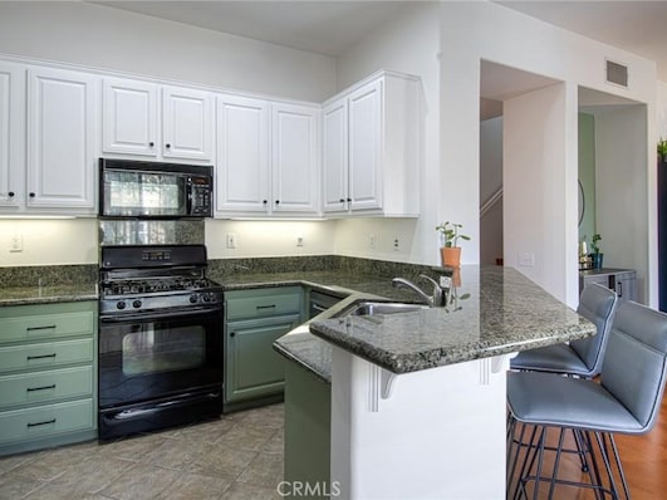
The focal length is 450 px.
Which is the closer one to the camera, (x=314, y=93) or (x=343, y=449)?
(x=343, y=449)

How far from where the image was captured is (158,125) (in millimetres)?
3092

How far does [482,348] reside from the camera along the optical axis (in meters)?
0.96

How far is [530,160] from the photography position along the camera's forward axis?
13.2 ft

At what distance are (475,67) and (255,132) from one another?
168 cm

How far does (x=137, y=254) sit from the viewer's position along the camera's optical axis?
3.11 meters

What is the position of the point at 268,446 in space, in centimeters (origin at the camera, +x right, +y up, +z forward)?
(-39, -118, 267)

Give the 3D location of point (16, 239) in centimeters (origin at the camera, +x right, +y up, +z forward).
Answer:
(-214, 7, 293)

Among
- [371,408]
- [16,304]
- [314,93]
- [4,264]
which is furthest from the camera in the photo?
[314,93]

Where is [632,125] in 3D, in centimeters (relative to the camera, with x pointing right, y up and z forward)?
(299, 125, 463)

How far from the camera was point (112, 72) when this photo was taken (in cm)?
293

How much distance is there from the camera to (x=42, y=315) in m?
2.49

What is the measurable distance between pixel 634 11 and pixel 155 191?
3794mm

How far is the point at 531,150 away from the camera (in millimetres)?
4010

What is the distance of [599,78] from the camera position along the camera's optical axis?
13.1 feet

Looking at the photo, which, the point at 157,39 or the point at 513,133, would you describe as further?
the point at 513,133

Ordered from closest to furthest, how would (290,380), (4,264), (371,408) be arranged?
(371,408)
(290,380)
(4,264)

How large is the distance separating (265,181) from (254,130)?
0.41 m

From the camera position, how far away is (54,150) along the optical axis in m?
2.78

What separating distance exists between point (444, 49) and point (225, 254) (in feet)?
7.36

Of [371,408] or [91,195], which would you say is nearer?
[371,408]

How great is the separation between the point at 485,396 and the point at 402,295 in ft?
4.68

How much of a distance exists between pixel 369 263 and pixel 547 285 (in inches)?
59.0
